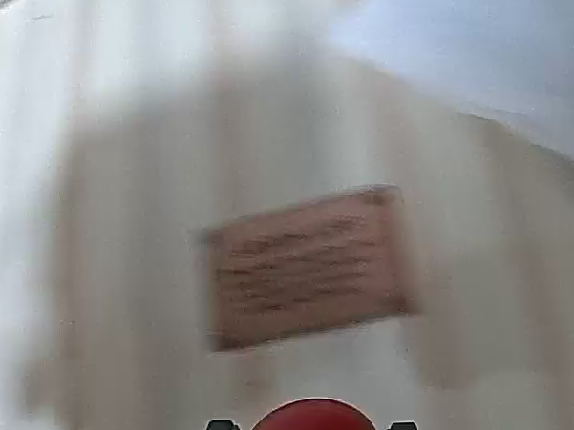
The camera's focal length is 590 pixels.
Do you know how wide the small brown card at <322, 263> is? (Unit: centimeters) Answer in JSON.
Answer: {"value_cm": 4.6}
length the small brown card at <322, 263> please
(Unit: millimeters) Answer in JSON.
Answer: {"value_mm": 70}
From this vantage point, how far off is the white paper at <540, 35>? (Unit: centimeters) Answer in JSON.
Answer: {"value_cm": 19.2}
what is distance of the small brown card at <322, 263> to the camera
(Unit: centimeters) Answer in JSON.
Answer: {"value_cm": 20.7}
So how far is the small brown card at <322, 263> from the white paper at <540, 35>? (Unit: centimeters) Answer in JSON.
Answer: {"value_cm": 11.8}
